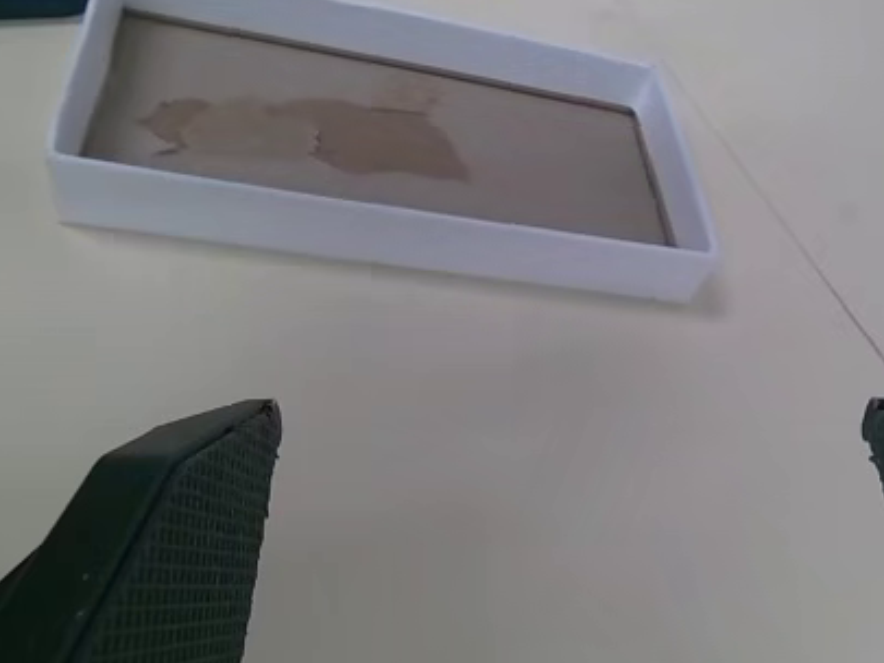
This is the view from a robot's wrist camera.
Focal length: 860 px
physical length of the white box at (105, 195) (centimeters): 17.5
